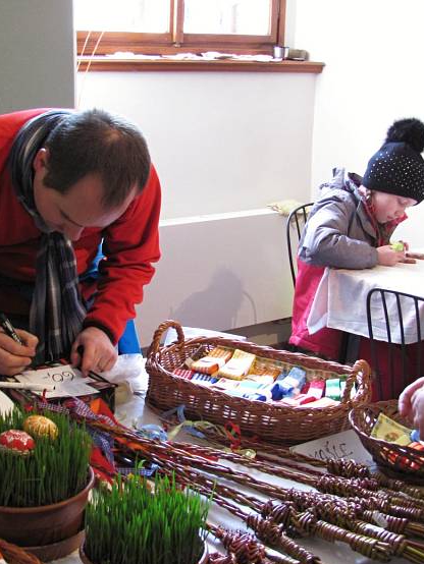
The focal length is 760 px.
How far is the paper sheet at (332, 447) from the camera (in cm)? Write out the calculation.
Endpoints: (290, 448), (372, 458)
Physical size ≈ 16.1 cm
Size in the image = √((372 − 290)² + (458 − 448)²) = 83 px
Depth = focal length × physical size ÷ size in the image = 760 × 16.1 ÷ 83 = 147.4 cm
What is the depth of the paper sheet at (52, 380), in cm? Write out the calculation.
Endpoints: (20, 383), (91, 379)
Physical size ≈ 15.0 cm
Size in the image = √((91 − 20)² + (383 − 379)²) = 71 px
Depth = focal length × physical size ÷ size in the image = 760 × 15.0 ÷ 71 = 160.6 cm
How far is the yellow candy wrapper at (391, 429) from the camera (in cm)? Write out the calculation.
Endpoints: (374, 424), (411, 443)
Physical size ≈ 8.0 cm
Size in the image = √((411 − 374)² + (443 − 424)²) = 42 px
Depth = focal length × physical size ÷ size in the image = 760 × 8.0 ÷ 42 = 144.8 cm
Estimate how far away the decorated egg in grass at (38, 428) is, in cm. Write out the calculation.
Endpoints: (22, 424), (58, 429)
Physical size ≈ 5.7 cm
Size in the image = √((58 − 22)² + (429 − 424)²) = 36 px
Depth = focal length × physical size ÷ size in the image = 760 × 5.7 ÷ 36 = 120.3 cm
